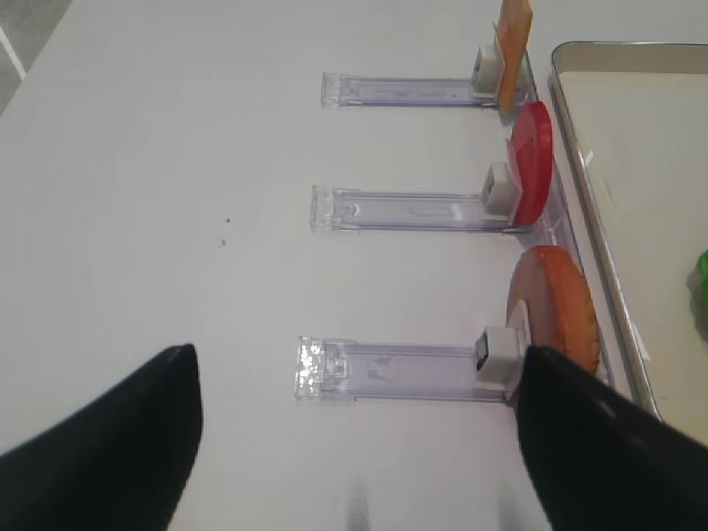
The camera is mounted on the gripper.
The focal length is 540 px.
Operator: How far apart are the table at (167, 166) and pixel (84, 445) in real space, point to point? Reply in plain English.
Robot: Straight-line distance, the table at (167, 166) to pixel (84, 445): 15.1 inches.
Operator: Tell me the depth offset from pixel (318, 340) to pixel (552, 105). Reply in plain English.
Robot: Along the depth axis, pixel (552, 105) lies beyond pixel (318, 340) by 4.4 inches.
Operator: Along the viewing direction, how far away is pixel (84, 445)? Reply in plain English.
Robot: Pixel (84, 445) sits 3.1 inches from the camera.
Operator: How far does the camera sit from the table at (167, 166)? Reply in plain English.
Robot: From the viewpoint of this photo, the table at (167, 166) is 17.1 inches away.
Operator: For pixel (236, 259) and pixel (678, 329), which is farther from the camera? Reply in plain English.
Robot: Depth comparison of pixel (236, 259) and pixel (678, 329): the farther is pixel (236, 259).
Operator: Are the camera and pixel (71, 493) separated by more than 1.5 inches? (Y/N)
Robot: Y
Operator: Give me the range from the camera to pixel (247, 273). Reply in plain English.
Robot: Looking through the camera, pixel (247, 273) is about 14.6 inches away.
